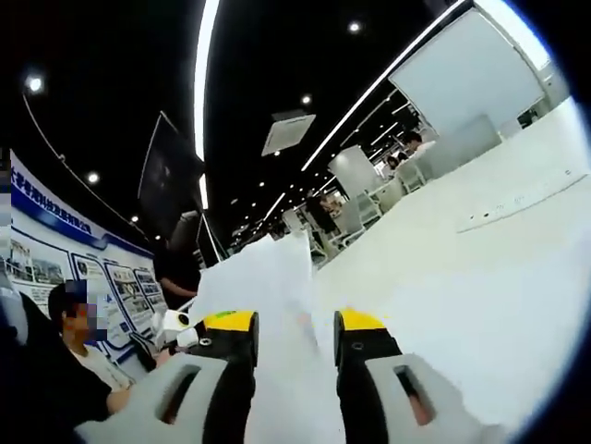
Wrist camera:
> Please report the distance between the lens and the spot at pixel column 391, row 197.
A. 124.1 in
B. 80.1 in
A
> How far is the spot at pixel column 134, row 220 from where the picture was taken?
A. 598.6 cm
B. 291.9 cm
B
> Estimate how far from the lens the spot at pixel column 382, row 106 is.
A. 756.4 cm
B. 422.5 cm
B
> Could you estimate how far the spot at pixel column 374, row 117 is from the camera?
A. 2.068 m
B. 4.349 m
B
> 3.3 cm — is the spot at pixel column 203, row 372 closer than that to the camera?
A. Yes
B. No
B
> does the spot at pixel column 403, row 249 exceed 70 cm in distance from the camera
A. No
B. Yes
A
